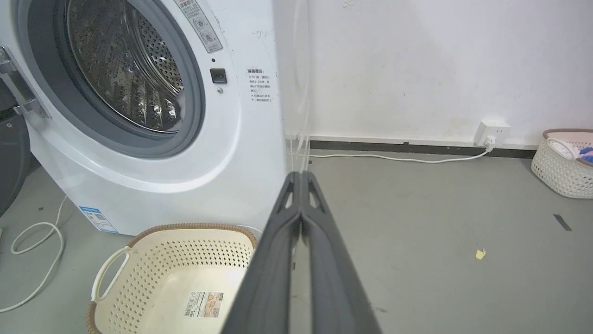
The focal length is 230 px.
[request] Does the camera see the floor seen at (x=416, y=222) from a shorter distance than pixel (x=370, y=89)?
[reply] Yep.
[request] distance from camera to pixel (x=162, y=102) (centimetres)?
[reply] 65.6 centimetres.
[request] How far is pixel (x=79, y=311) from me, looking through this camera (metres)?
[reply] 0.516 metres.
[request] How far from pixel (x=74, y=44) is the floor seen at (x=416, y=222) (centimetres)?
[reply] 95.7 centimetres.
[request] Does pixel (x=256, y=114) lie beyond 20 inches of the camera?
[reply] Nope.
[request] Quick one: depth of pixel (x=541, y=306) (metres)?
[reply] 0.481 metres.
